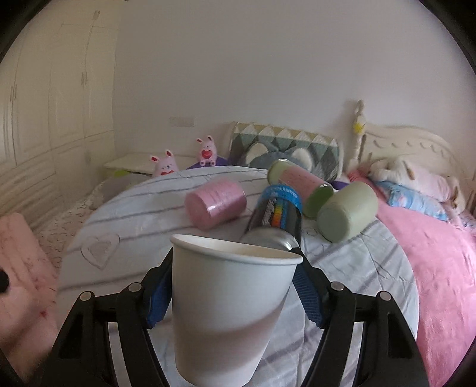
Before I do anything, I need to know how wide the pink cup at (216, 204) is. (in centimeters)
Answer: 8.6 centimeters or so.
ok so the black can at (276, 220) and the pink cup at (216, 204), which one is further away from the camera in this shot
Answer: I'd go with the pink cup.
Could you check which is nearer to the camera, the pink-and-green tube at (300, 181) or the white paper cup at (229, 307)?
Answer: The white paper cup, I think.
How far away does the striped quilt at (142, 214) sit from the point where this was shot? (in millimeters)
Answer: About 269 millimeters from the camera.
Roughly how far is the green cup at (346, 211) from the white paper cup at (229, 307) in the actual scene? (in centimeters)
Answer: Roughly 20.9 centimeters in a straight line.
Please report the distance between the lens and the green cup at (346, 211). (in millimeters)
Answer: Maybe 211 millimeters.
